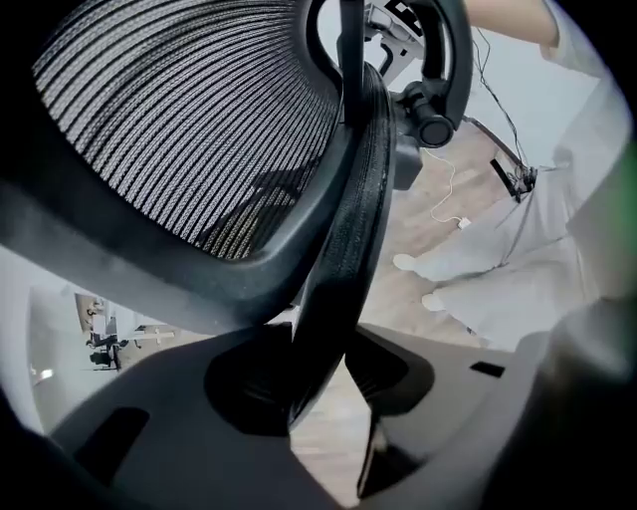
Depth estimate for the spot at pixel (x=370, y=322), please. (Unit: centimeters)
84.9 cm
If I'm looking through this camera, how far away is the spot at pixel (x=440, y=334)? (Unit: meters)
0.715 m
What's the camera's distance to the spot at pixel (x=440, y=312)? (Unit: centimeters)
75.6 cm
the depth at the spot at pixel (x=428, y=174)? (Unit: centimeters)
102.6 cm
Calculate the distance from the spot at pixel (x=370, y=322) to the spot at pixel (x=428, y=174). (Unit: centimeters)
126.5 cm
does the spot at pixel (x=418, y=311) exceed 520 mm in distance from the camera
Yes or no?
yes
